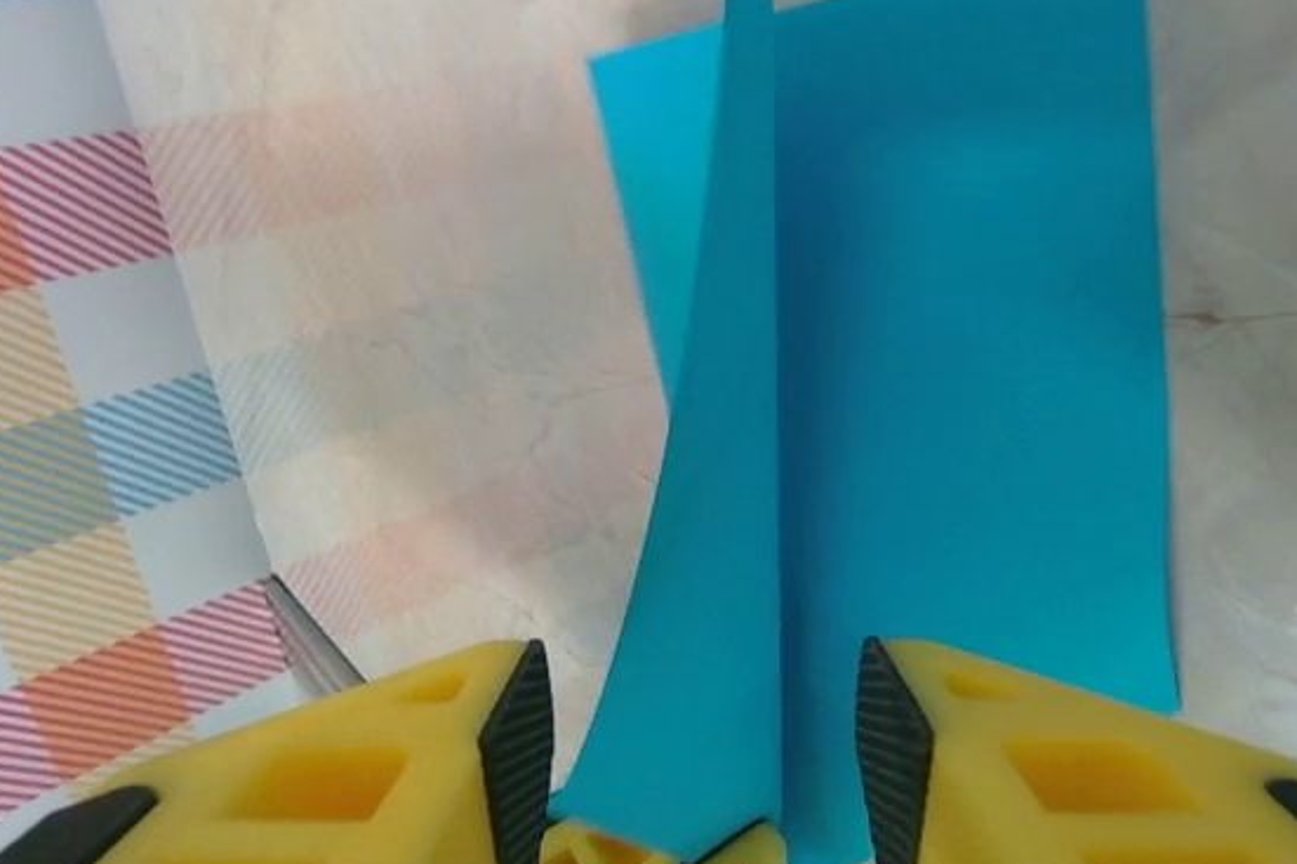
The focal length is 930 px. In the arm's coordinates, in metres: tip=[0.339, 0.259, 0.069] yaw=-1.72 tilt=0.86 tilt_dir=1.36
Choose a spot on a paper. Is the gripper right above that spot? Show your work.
Paper: at (961, 359)
Spot straight below the gripper: (1024, 473)
Gap right in the image ≈ -0.012 m
Gap up in the image ≈ 0.013 m
Image right, in the arm's axes = (cos(yaw), sin(yaw)) = (cos(-1.72), sin(-1.72)) = (-0.149, -0.989)
Image up, in the arm's axes = (-sin(yaw), cos(yaw)) = (0.989, -0.149)
Move = gap right × image right + gap up × image up = -0.012 × (-0.149, -0.989) + 0.013 × (0.989, -0.149) = (0.015, 0.010) m
Target = tip + move = (0.339, 0.259) + (0.015, 0.010) = (0.354, 0.269) m
Length of the move = √(0.015² + 0.010²) = 0.018 m
Lined up (within 0.02 m)? 0.018 < 0.02, so yes
